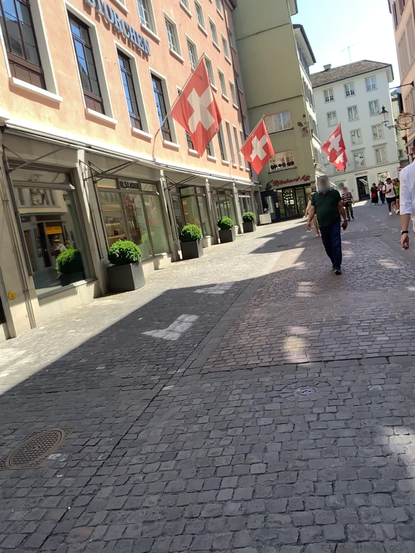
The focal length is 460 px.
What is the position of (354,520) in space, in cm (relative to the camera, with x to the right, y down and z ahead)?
(60, 100, 189)

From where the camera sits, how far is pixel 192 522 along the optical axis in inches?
81.9

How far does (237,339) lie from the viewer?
16.0ft

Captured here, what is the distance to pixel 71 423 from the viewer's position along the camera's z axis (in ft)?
11.3

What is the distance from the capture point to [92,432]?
10.6 feet

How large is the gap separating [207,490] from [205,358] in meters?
2.16

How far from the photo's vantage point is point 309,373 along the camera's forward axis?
357 centimetres

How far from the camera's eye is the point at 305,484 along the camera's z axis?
2188 millimetres

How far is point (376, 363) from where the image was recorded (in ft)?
11.5

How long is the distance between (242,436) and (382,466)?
2.78 ft

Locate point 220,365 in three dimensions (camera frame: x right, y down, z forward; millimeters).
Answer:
(110, 814, 4172)

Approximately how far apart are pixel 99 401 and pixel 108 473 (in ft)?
3.81

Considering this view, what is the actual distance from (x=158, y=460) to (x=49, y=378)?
7.51 feet

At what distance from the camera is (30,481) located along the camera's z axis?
274 centimetres

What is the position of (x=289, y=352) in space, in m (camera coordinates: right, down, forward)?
(0.73, 0.70, 4.16)

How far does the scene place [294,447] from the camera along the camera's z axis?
2533mm
